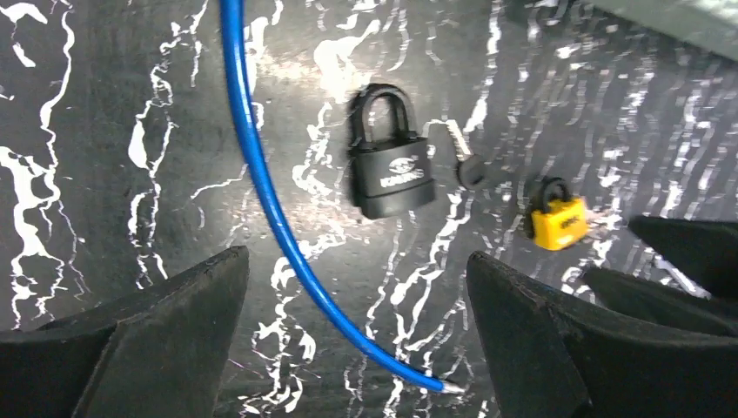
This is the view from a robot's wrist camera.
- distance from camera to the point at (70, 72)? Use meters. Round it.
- It's about 0.22 m away.
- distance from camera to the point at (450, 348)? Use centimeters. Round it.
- Maybe 39 cm.
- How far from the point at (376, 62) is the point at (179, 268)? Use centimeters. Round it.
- Straight line: 21 cm.
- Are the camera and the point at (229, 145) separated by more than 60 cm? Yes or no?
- No.
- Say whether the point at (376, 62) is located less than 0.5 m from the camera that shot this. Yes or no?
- Yes.
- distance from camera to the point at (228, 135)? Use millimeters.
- It's roughly 268 mm from the lens.
